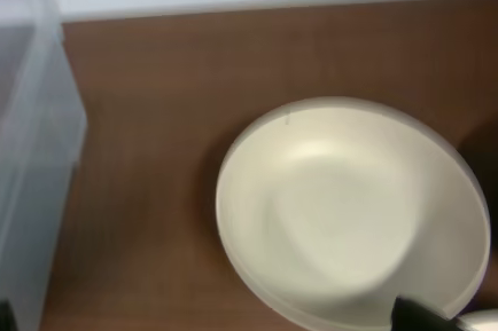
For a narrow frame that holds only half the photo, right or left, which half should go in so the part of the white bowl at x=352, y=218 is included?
right
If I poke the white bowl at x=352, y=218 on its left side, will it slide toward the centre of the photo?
no
